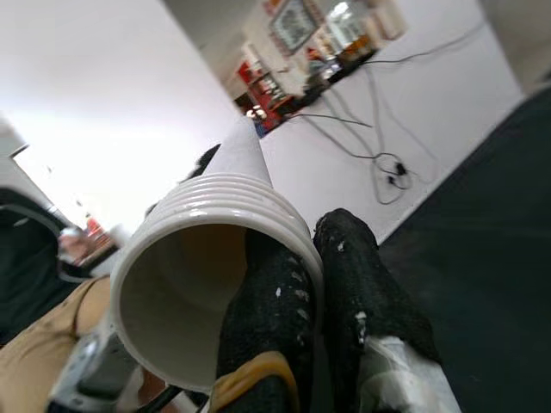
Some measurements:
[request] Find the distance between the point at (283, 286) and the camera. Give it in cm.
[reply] 6.2 cm
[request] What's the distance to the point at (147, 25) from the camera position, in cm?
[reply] 95.1 cm
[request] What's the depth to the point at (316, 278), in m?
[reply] 0.072 m
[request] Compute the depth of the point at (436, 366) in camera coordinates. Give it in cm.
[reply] 6.2 cm
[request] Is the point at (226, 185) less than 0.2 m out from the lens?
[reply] yes
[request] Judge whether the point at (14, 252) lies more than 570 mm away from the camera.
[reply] yes
